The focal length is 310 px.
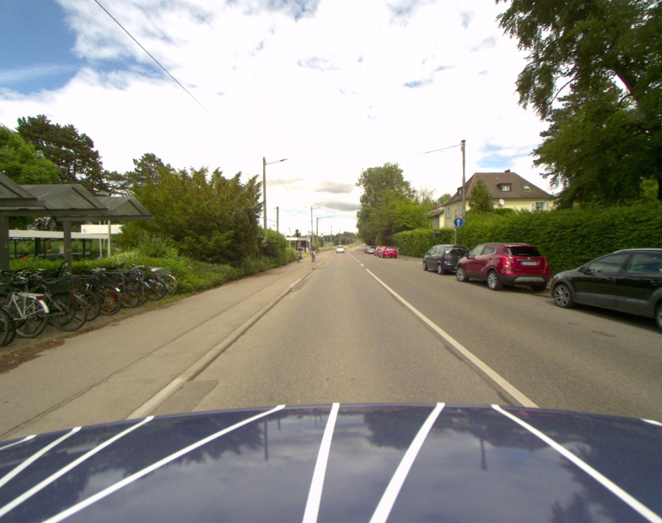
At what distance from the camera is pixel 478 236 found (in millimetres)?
19066

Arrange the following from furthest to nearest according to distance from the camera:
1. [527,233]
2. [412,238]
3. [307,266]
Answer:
[412,238], [307,266], [527,233]

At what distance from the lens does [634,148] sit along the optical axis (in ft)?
52.9

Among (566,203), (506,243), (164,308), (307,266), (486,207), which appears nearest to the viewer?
(164,308)

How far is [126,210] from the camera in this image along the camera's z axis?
7646mm

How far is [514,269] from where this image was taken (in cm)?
993

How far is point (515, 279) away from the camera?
31.8 feet

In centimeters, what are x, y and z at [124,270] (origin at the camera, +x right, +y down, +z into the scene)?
(-637, 28, 972)

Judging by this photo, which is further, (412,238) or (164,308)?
(412,238)

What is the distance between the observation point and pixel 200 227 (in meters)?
13.0

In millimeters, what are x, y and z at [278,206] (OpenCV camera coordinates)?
(-6344, -6673, 37550)

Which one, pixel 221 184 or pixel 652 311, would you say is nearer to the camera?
pixel 652 311

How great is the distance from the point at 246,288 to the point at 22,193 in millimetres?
7330

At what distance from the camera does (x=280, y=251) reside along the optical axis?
22.2 metres

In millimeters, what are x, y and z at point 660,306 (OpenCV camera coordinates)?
(5615, 770, 5217)

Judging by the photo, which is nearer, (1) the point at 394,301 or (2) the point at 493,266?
(1) the point at 394,301

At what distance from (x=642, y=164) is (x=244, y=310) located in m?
19.2

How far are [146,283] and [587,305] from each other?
11.0 meters

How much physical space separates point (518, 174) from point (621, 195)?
3044cm

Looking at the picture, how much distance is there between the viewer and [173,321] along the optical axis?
285 inches

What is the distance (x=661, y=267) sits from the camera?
21.5 ft

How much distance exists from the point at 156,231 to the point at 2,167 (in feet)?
92.1

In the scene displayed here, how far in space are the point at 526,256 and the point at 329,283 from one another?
25.0 ft
